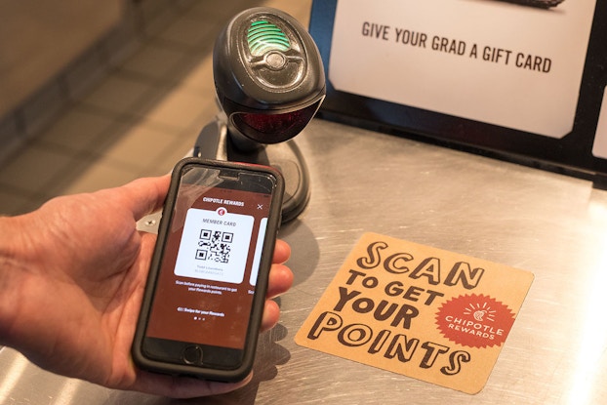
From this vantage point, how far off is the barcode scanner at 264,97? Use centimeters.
98.7 cm
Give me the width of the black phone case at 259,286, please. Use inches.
3.1 in
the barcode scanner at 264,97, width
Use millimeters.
79 mm
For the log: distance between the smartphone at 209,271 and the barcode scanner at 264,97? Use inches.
5.4 in
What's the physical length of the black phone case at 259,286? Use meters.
0.149 m
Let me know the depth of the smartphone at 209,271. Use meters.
0.944 m
